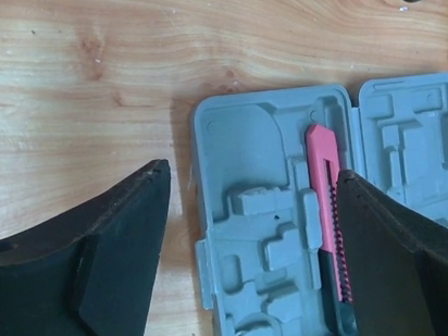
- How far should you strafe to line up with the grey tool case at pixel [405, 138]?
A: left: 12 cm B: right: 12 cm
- B: right: 12 cm
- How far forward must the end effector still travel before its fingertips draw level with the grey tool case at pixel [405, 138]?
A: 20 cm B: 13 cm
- B: 13 cm
